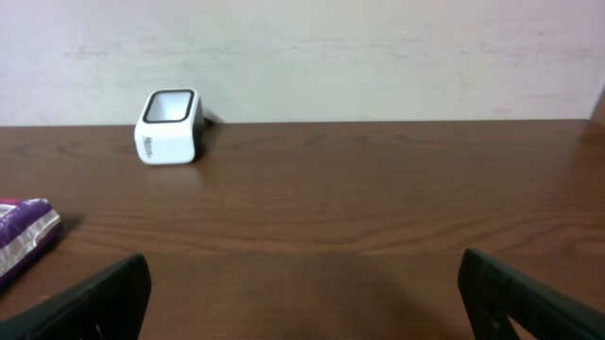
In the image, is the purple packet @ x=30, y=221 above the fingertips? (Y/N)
Y
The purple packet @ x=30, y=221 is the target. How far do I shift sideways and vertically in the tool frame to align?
27.4 cm left and 10.5 cm down
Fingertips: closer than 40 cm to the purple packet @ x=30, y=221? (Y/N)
Y
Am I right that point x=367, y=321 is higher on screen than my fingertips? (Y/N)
N
